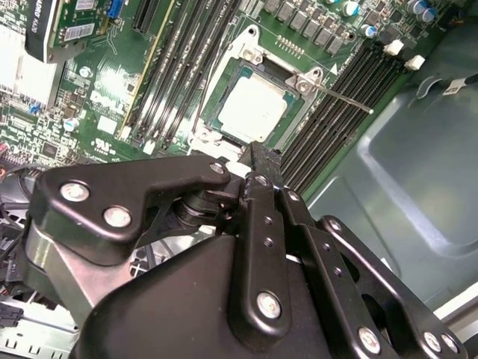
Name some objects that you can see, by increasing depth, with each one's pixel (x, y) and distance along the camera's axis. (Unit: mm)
- blue capacitor: [429, 15]; 192 mm
- white connector: [393, 48]; 192 mm
- blue capacitor: [368, 31]; 195 mm
- white connector: [414, 63]; 198 mm
- green motherboard: [119, 80]; 219 mm
- black memory slot: [176, 87]; 219 mm
- black memory slot: [326, 111]; 233 mm
- black memory slot: [352, 118]; 236 mm
- black cable: [21, 179]; 259 mm

